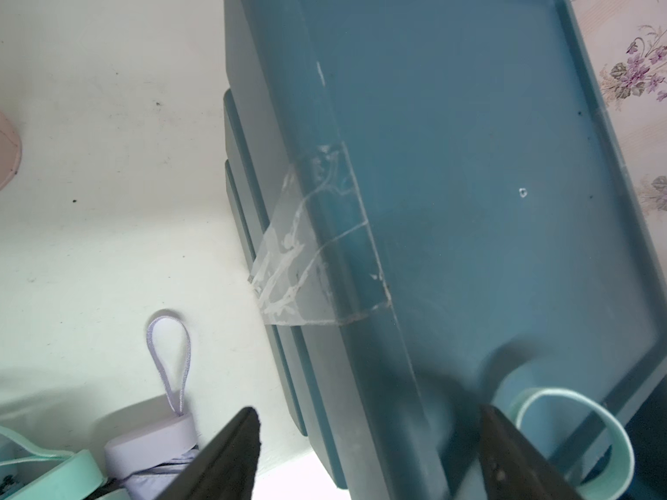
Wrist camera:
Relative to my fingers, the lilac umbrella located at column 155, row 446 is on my left.
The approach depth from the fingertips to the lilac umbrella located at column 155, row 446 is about 0.069m.
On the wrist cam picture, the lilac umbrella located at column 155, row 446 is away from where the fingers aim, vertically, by 0.123m down.
